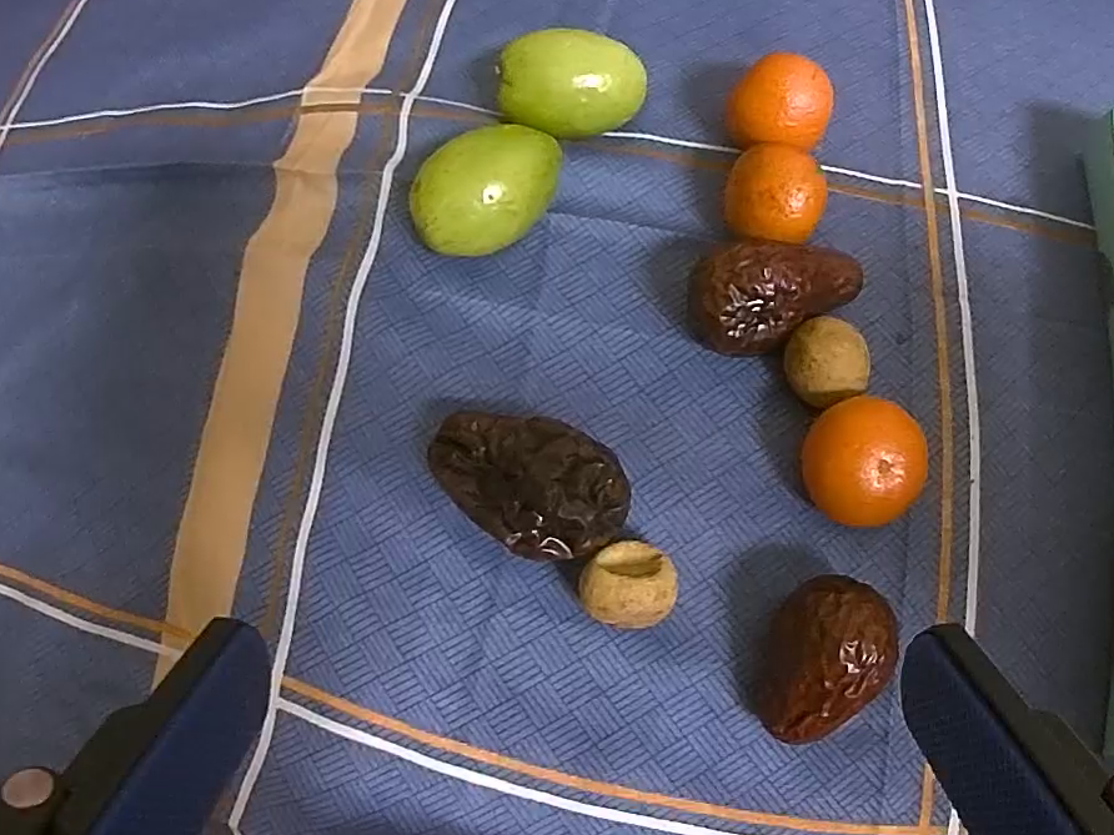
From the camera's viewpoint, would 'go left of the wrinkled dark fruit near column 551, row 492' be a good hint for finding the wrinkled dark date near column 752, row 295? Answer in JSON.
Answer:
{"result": "no"}
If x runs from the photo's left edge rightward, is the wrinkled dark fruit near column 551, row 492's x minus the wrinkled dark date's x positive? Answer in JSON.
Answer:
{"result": "no"}
